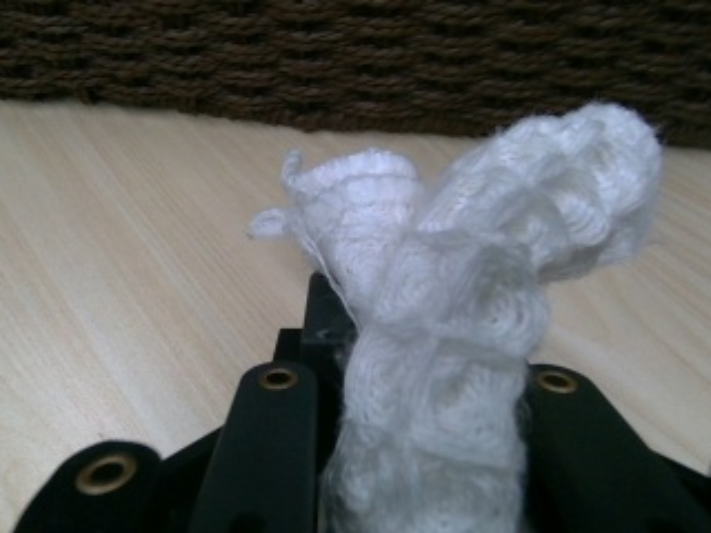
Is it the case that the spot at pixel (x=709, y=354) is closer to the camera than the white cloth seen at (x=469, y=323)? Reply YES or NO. NO
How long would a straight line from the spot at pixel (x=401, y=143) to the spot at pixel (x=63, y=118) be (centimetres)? 15.1
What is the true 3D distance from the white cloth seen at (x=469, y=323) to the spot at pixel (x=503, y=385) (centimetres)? 1.0
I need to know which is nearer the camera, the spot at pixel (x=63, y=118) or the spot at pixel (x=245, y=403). spot at pixel (x=245, y=403)
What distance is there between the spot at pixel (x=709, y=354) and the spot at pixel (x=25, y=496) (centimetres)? 21.7
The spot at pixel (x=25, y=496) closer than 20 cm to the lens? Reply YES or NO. YES
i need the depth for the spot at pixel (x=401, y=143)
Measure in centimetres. 20.9
